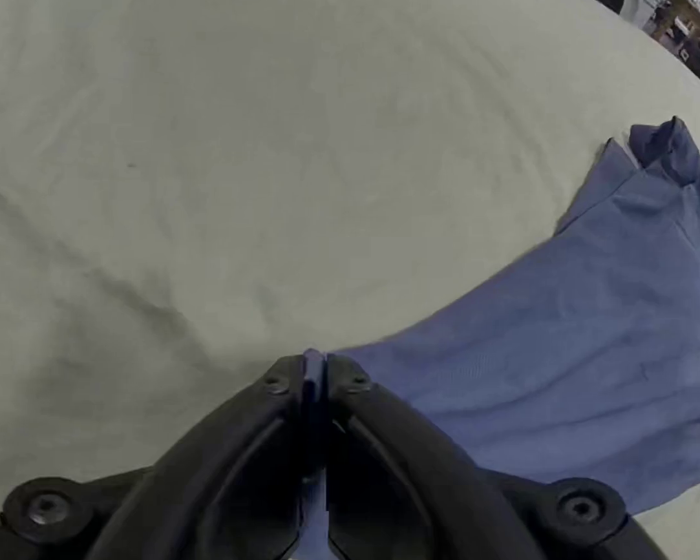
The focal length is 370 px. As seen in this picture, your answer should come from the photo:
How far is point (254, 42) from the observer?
0.680ft

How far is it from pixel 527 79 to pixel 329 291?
0.29 meters

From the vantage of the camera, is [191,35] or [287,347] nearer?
[287,347]

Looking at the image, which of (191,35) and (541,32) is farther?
(541,32)

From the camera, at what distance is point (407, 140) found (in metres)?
0.21

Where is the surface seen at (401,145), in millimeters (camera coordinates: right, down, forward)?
(32, -81, 211)

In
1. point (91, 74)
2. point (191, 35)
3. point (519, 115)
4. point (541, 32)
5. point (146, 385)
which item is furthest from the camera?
point (541, 32)

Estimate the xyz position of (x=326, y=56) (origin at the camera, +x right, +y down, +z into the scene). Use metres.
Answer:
(-0.014, -0.153, 0.220)

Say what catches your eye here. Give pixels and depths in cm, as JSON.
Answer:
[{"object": "shirt", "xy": [594, 338], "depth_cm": 19.3}]

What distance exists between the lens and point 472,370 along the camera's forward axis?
166 millimetres

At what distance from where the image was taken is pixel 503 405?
16.8 centimetres

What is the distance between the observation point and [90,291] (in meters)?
0.14

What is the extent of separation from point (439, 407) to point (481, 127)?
0.19 meters

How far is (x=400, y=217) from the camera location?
19.5cm

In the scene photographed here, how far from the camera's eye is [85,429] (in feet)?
0.39

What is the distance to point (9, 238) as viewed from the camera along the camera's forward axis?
4.95 inches

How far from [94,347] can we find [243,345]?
6.5 centimetres

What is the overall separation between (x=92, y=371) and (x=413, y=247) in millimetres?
164
